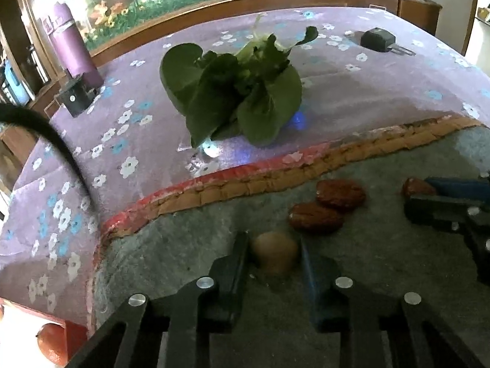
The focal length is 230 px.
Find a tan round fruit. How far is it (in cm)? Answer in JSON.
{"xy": [275, 251], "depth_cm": 11.0}
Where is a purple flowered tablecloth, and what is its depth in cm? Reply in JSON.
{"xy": [378, 92], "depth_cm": 21.4}
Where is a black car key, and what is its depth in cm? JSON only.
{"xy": [378, 38], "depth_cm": 26.8}
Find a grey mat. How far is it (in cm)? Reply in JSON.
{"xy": [218, 234], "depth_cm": 12.9}
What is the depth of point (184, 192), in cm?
14.4
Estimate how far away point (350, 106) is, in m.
0.20
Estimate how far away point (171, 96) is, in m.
0.15
